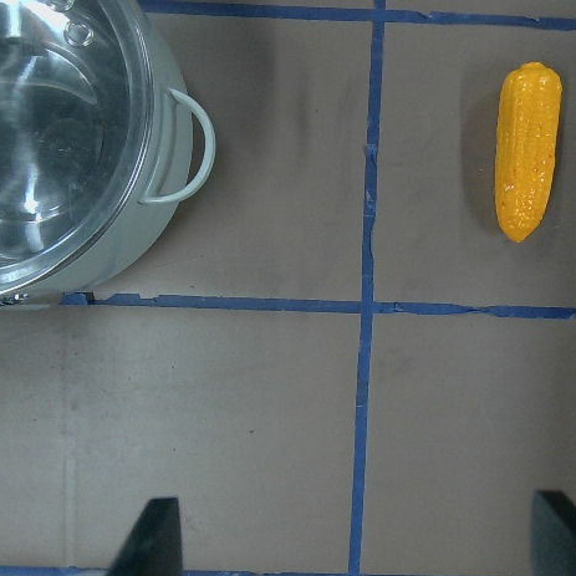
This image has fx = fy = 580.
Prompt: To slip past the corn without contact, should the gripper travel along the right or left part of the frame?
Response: Left

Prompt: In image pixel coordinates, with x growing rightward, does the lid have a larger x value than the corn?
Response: No

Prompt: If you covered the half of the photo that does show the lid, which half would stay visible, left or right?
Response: Right

